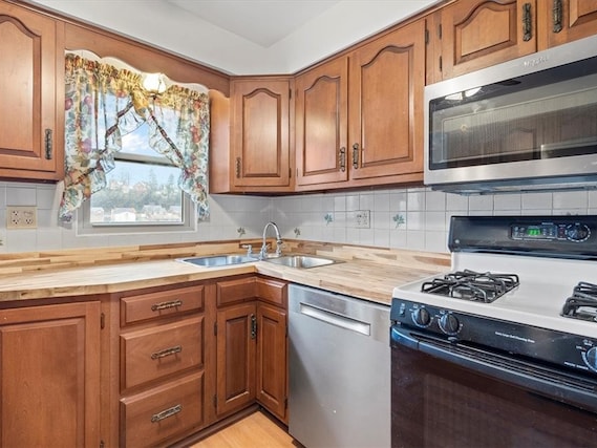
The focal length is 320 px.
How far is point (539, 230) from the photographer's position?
50.1 inches

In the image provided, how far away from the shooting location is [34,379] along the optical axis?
1.25 m

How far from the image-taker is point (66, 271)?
163 cm

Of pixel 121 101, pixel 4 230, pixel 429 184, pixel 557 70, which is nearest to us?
pixel 557 70

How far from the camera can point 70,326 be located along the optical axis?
130 cm

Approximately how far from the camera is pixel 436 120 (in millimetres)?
1297

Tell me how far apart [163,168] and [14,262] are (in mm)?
980

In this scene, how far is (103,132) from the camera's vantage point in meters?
1.81

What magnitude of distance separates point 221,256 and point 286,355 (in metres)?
0.95

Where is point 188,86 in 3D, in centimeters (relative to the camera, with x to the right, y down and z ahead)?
(-73, -91, 214)

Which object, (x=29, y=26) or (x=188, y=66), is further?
(x=188, y=66)

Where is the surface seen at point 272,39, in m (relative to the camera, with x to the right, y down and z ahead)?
(-0.18, -1.29, 2.24)

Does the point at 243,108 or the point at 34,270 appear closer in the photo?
the point at 34,270

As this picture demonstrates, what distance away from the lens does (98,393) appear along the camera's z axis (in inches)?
53.6

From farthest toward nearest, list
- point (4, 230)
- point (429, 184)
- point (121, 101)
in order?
1. point (121, 101)
2. point (4, 230)
3. point (429, 184)

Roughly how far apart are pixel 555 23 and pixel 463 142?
469 mm

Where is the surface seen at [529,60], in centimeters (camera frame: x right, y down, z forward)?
(77, -55, 106)

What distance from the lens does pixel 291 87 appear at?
2.11 m

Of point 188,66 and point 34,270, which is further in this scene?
point 188,66

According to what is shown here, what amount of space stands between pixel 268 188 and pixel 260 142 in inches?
12.4

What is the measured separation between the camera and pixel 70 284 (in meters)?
1.31

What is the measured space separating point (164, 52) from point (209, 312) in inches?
59.6

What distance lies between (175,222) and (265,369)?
1.15 m
